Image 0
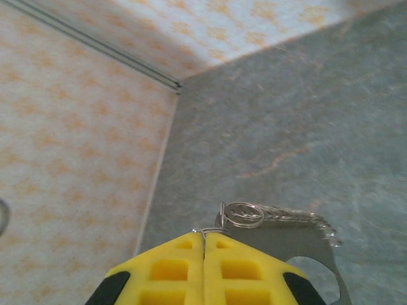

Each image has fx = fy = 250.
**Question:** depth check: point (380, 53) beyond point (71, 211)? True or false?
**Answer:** False.

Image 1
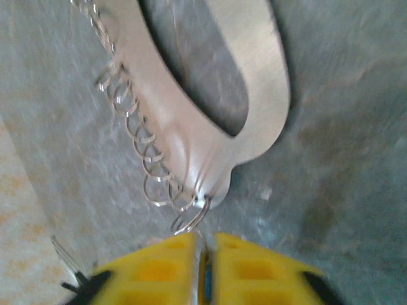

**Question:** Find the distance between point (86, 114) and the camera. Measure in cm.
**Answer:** 20 cm.

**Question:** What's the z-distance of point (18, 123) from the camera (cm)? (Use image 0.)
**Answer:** 67 cm.

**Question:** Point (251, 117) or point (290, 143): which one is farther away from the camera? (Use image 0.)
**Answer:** Point (251, 117).

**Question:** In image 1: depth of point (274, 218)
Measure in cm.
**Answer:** 10 cm.

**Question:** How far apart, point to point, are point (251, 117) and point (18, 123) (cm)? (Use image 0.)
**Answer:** 62 cm.

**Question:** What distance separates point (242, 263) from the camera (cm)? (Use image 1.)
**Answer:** 7 cm.

